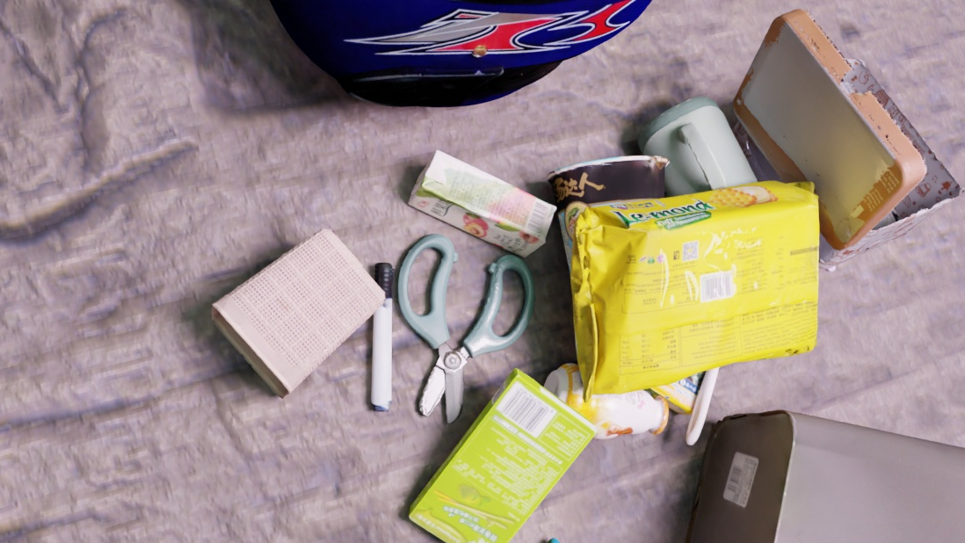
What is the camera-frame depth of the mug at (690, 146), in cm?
75.2
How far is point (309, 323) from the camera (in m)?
0.61
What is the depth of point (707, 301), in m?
0.64
